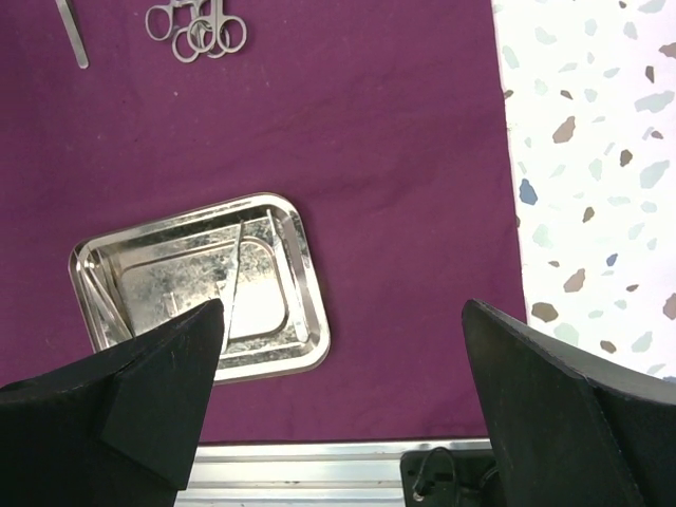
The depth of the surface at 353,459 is 40.0 cm.
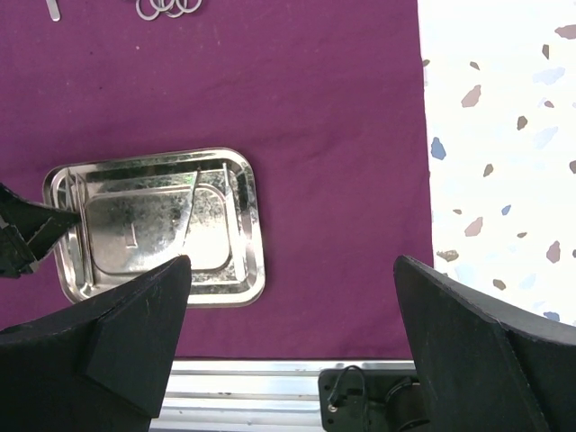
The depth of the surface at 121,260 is 39.7 cm.
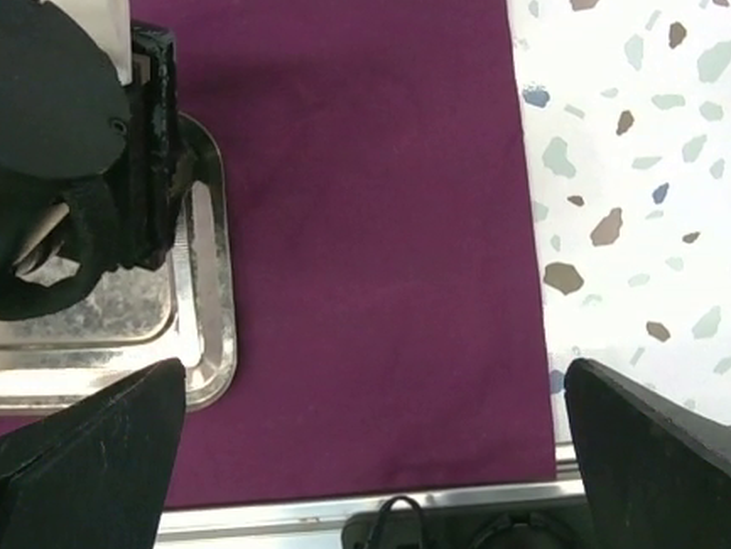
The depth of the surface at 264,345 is 37.2 cm.
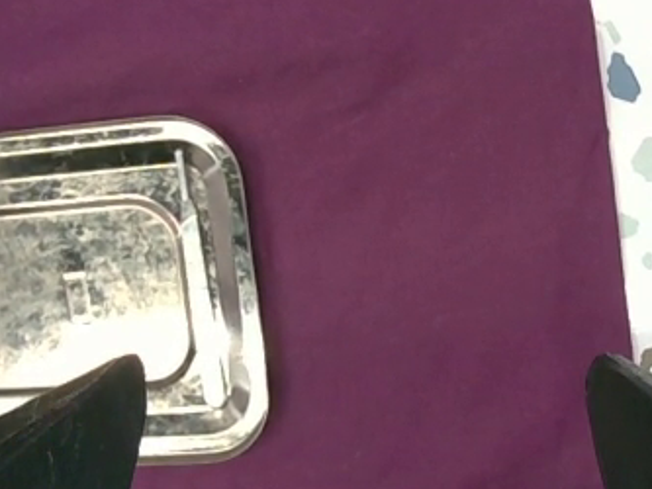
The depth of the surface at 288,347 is 36.8 cm.
